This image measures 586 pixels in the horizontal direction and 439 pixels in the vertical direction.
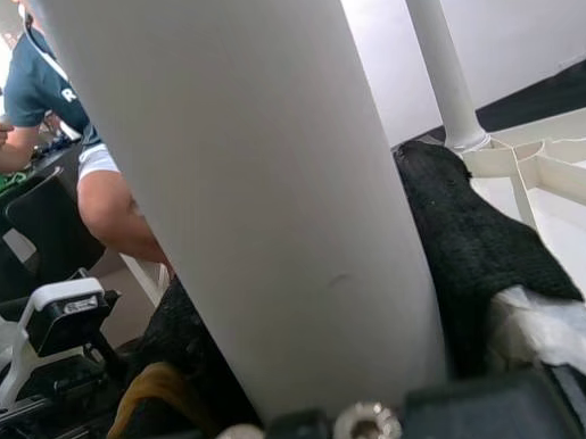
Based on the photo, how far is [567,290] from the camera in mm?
66

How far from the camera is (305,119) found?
65mm

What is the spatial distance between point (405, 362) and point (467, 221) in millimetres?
21

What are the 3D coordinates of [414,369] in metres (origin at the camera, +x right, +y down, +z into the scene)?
(0.016, 0.020, 0.063)

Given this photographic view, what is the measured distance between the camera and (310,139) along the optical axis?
2.55 inches

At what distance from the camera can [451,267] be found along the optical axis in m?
0.062

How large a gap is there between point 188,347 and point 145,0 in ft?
0.155

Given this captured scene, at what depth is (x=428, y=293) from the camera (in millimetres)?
63

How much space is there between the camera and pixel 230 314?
61mm

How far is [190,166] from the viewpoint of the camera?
6.6 centimetres

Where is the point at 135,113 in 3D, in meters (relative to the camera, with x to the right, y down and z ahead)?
(-0.023, -0.015, 0.066)

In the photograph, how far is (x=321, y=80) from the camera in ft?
0.218

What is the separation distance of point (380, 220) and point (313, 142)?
0.58 inches

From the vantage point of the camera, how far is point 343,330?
0.192 ft

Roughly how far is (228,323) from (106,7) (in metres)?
0.045

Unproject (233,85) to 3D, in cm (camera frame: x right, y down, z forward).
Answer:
(-0.8, -1.8, 6.2)

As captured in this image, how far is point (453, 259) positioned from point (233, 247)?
30mm

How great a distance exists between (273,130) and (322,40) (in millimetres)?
16
